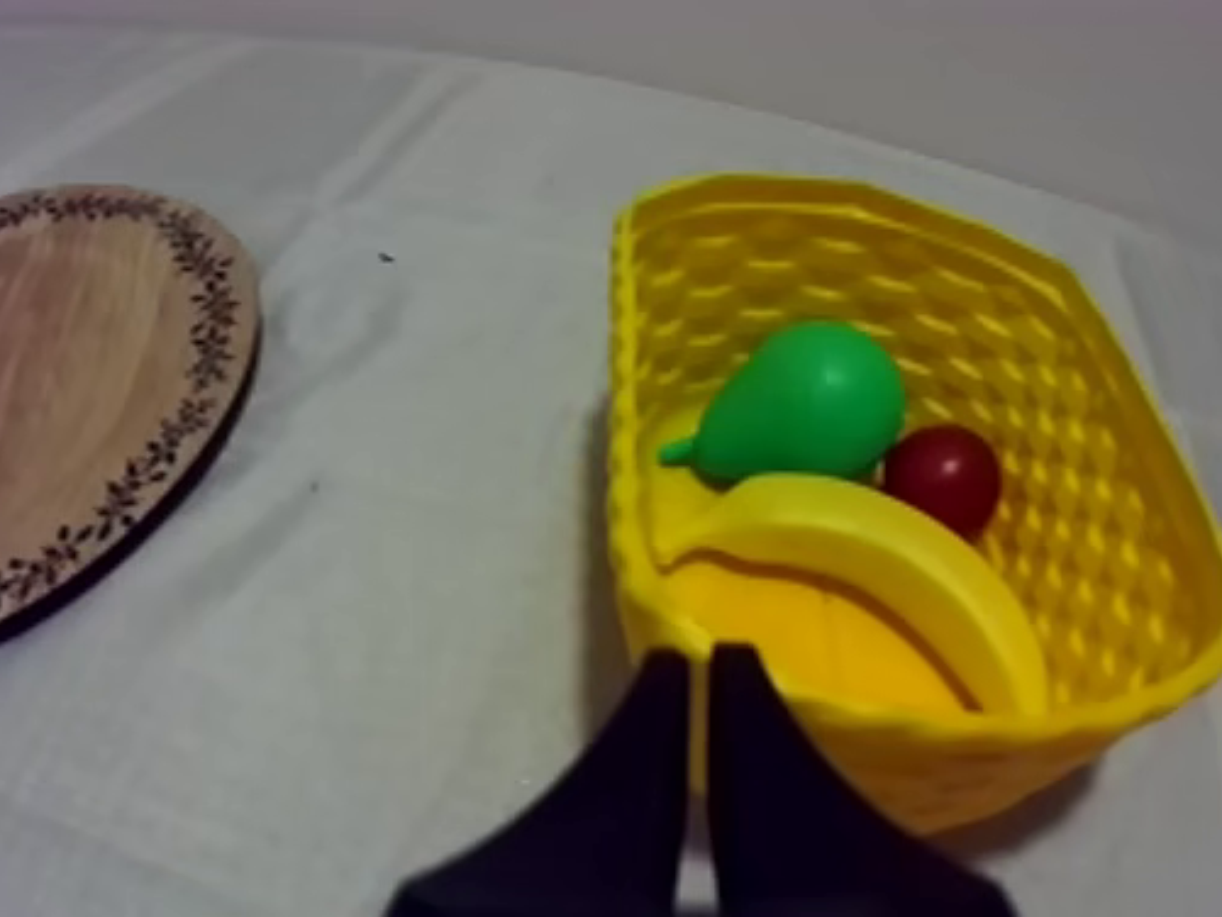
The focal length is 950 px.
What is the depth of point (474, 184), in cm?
48.0
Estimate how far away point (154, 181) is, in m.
0.43
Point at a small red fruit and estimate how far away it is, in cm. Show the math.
Location: (945, 471)
Opposite edges: (898, 444), (999, 503)
Apparent span = √((999 - 898)² + (503 - 444)²) = 117 px
Real span ≈ 4.4 cm
Depth = focal length × real span / apparent span = 950 × 4.4 / 117 = 35.7 cm
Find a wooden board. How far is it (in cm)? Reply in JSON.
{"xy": [47, 403], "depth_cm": 31.8}
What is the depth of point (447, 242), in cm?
43.8
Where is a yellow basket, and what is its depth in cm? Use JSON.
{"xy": [1132, 525], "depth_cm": 29.4}
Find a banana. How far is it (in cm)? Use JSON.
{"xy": [915, 574], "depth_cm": 31.6}
